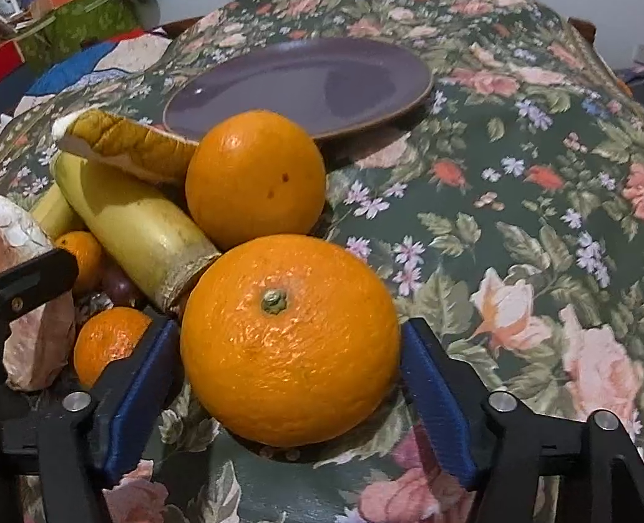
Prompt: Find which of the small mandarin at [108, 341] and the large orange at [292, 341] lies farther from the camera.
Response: small mandarin

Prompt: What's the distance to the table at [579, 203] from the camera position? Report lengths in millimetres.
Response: 176

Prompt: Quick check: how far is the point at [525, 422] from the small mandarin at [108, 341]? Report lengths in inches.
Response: 4.9

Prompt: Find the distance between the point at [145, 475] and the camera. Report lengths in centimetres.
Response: 10.6

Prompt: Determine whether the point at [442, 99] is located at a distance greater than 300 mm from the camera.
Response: No

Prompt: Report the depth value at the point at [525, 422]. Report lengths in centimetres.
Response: 6.9

